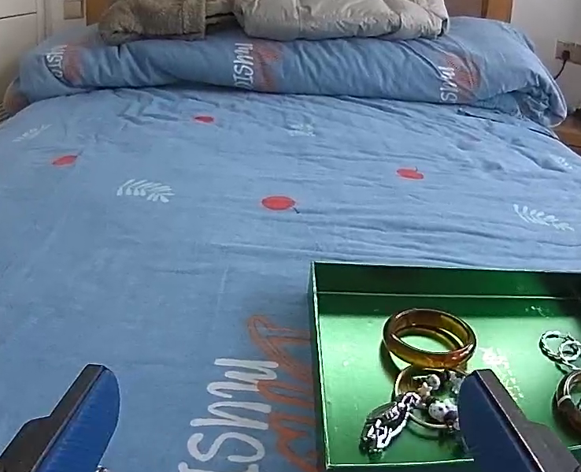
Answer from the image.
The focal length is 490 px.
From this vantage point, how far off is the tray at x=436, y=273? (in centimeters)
43.5 cm

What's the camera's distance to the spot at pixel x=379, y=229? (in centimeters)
56.9 cm

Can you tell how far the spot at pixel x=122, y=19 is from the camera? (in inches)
44.0 in

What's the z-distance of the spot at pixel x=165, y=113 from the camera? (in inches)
39.1 in

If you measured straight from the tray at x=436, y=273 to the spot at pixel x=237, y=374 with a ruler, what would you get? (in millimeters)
207 mm

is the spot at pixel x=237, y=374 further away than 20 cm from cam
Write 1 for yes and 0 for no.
1

